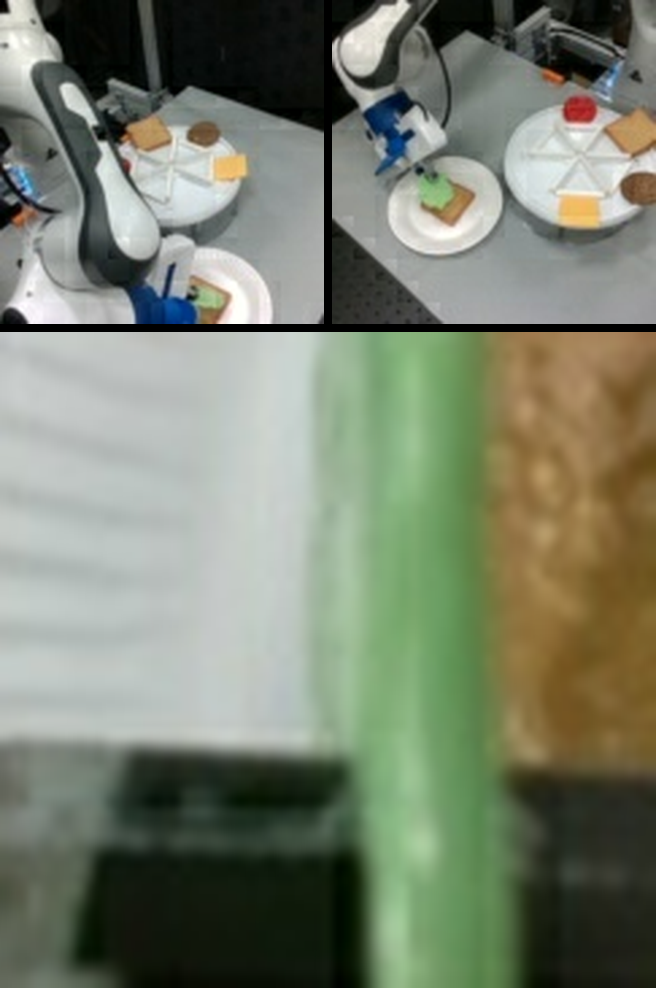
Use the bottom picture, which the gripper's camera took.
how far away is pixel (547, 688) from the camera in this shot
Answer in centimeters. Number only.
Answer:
12.0
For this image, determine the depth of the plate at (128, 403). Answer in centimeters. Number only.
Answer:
17.6
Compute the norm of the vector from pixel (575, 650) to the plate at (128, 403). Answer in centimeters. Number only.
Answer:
7.9
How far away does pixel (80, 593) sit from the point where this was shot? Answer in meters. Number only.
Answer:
0.182
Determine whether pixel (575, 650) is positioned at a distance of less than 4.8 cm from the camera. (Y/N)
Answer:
N
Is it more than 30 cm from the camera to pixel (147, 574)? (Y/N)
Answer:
N
